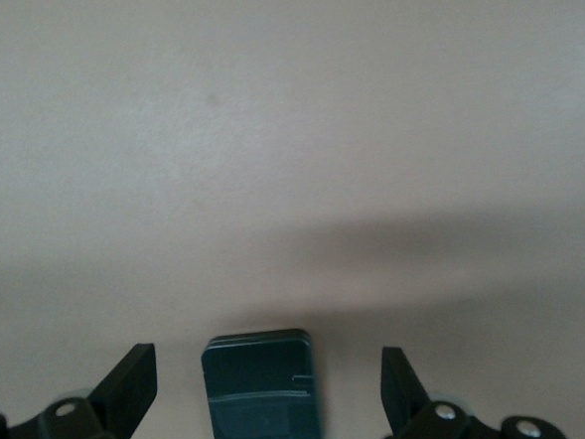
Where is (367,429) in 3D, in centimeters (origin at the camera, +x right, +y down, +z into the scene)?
(5.2, 14.4, 26.3)

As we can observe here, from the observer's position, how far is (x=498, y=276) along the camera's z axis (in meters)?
0.246

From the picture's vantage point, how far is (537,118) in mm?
234

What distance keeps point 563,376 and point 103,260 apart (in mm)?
317

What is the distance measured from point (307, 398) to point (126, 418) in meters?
0.147

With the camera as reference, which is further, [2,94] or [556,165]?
[2,94]

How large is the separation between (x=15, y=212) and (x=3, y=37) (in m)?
0.116

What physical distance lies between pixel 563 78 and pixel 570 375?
0.191m

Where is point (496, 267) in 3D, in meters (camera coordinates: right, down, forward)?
(0.132, 0.031, 0.246)

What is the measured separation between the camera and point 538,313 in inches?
9.71

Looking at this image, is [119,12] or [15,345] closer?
[119,12]

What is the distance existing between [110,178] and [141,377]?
0.161m

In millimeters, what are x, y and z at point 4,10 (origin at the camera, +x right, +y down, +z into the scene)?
(-188, -137, 251)

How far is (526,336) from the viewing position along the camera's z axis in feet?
0.816

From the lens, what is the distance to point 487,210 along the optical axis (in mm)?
242

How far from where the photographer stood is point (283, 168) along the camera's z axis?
24.9 cm

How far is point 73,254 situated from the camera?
0.867 ft

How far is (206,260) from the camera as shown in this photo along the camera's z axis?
0.848 feet

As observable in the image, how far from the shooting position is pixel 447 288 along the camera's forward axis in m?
0.249

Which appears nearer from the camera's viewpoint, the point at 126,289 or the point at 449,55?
the point at 449,55

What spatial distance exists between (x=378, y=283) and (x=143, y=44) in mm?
218
